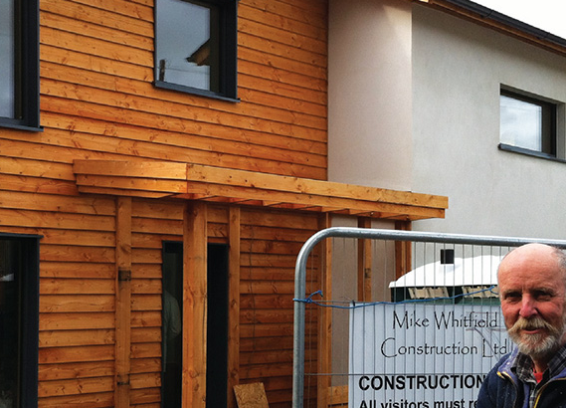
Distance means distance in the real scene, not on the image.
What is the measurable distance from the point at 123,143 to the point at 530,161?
7.30m

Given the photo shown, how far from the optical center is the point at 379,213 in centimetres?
1107

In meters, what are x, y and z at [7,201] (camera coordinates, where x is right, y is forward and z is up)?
(-2.72, 8.95, 0.02)

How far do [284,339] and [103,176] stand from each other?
3695mm

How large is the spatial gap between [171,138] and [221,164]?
816mm

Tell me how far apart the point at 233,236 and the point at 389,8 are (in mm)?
3811

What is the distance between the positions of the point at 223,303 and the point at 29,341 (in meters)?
2.75

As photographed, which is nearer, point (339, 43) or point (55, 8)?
point (55, 8)

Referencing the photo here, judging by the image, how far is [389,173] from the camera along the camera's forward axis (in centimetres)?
1226

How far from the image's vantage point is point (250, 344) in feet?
37.2

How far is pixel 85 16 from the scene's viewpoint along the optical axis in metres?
9.72

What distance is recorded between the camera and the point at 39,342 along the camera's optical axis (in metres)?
9.12

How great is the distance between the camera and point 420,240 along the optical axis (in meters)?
5.64

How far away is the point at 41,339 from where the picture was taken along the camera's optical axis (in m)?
9.15

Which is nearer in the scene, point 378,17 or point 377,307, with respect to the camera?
point 377,307

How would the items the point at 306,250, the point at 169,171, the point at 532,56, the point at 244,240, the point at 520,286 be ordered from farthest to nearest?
the point at 532,56 → the point at 244,240 → the point at 169,171 → the point at 306,250 → the point at 520,286

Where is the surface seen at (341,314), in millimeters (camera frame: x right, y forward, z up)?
(500, 8013, -950)

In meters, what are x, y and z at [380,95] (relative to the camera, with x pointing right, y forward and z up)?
(1.29, 12.33, 1.45)

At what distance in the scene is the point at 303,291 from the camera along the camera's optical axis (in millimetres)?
5433

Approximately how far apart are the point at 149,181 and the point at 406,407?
4090mm

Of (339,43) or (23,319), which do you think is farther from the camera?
(339,43)

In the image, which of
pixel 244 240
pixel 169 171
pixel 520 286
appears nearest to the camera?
pixel 520 286

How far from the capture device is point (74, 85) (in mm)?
9577
